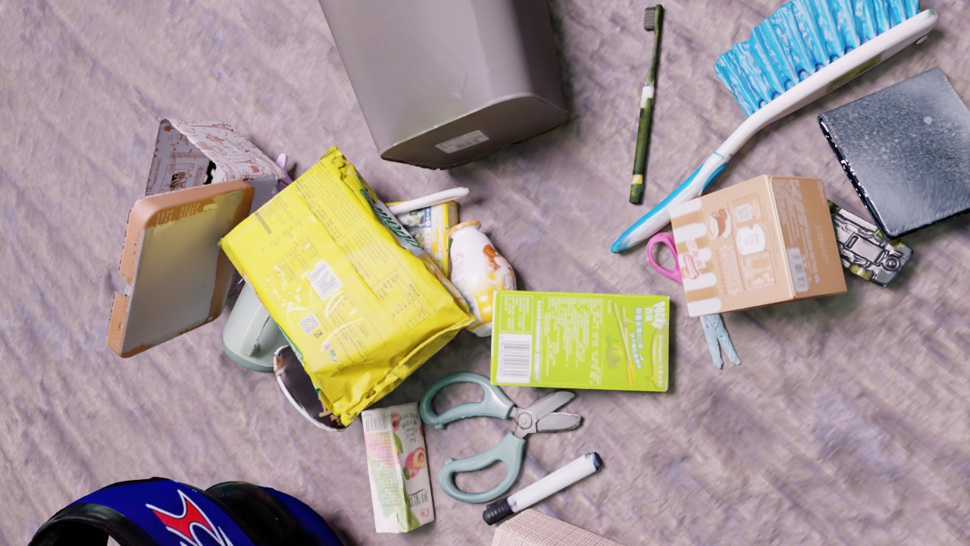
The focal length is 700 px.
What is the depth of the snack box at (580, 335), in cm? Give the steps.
Edge pixels: (492, 338), (668, 343)
True size parallel to the image plane ≈ 15.7 cm
Apparent size = √((668 - 492)² + (343 - 338)²) = 176 px
Depth = focal length · true size / apparent size = 700 · 15.7 / 176 = 62.4 cm
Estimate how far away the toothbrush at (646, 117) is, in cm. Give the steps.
Edge pixels: (654, 6), (638, 205)
True size parallel to the image plane ≈ 18.5 cm
Apparent size = √((654 - 638)² + (205 - 6)²) = 200 px
Depth = focal length · true size / apparent size = 700 · 18.5 / 200 = 64.8 cm
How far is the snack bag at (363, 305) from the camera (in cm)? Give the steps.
Edge pixels: (264, 204), (408, 376)
True size parallel to the image plane ≈ 20.9 cm
Apparent size = √((408 - 264)² + (376 - 204)²) = 224 px
Depth = focal length · true size / apparent size = 700 · 20.9 / 224 = 65.3 cm
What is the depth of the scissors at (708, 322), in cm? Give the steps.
Edge pixels: (656, 233), (735, 364)
True size parallel to the image plane ≈ 13.4 cm
Apparent size = √((735 - 656)² + (364 - 233)²) = 153 px
Depth = focal length · true size / apparent size = 700 · 13.4 / 153 = 61.3 cm
